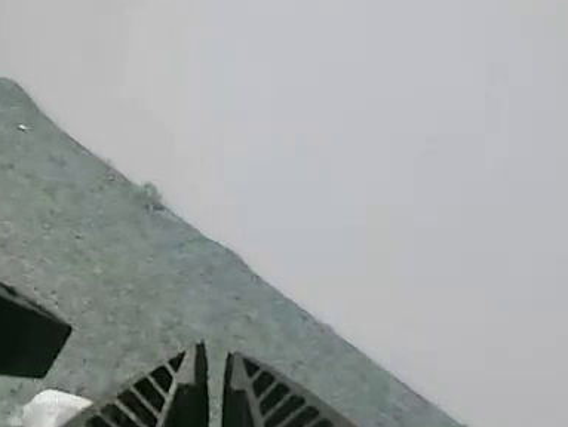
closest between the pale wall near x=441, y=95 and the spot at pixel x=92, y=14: The pale wall near x=441, y=95.
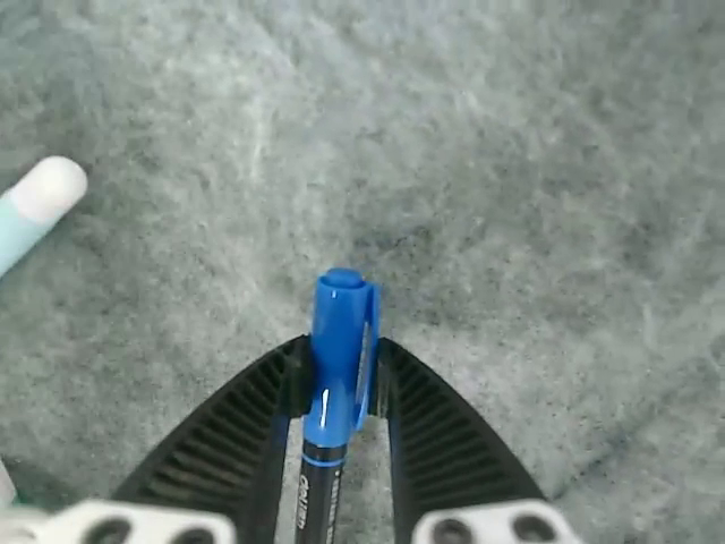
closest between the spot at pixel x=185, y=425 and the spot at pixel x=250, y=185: The spot at pixel x=185, y=425.
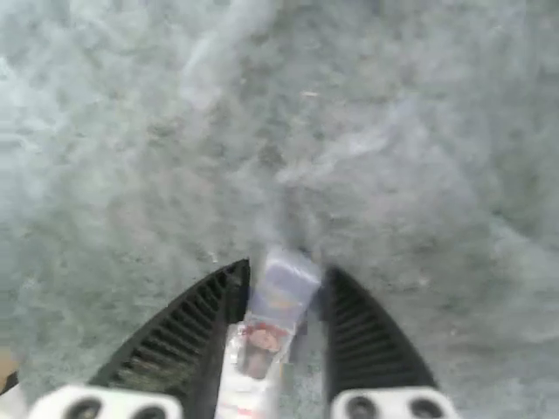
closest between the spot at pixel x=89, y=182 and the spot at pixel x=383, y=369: The spot at pixel x=383, y=369.
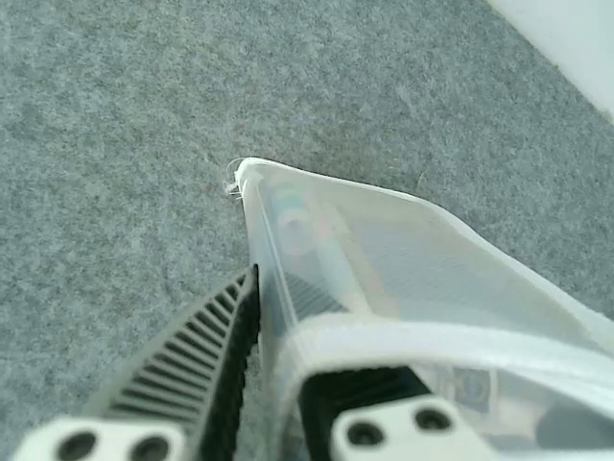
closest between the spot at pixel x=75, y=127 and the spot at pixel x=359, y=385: The spot at pixel x=359, y=385.
